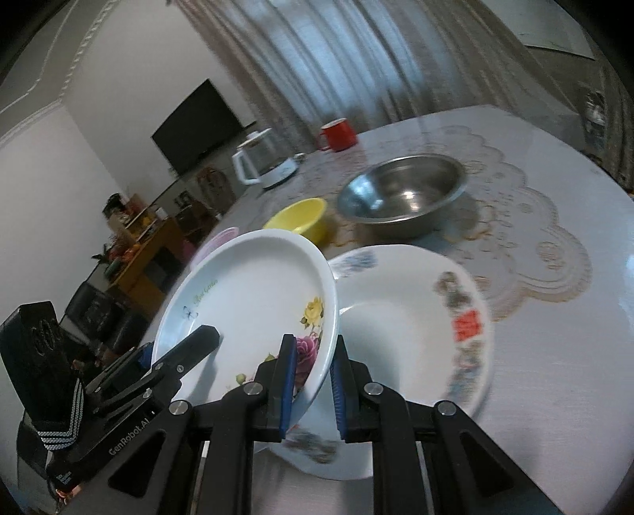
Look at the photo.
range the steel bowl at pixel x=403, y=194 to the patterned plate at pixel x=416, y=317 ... 21.5 centimetres.
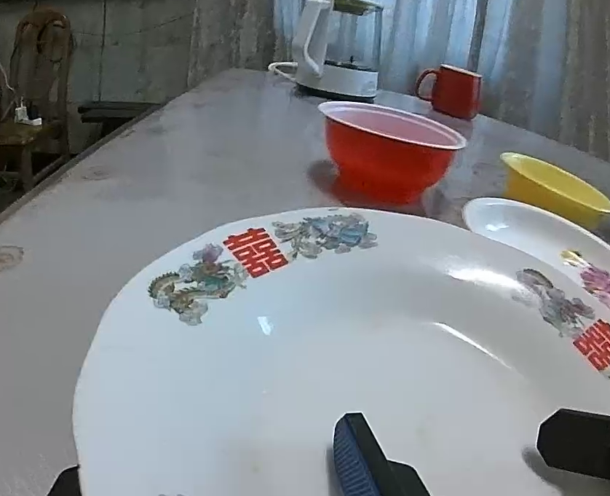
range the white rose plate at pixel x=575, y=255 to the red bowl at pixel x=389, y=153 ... 15.6 centimetres.
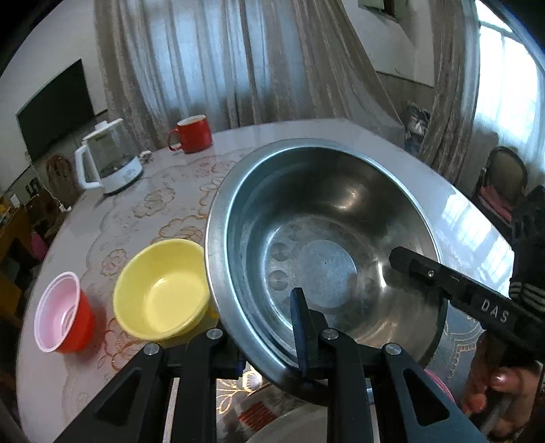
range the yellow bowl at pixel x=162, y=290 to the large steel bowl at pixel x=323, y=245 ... 18.4 centimetres.
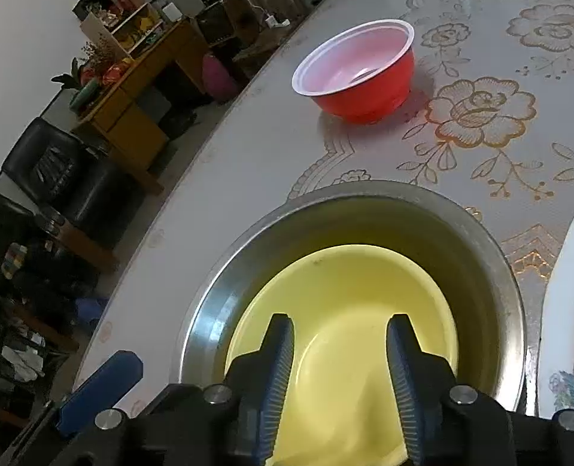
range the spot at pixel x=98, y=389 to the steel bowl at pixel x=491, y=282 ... 18.4 centimetres.
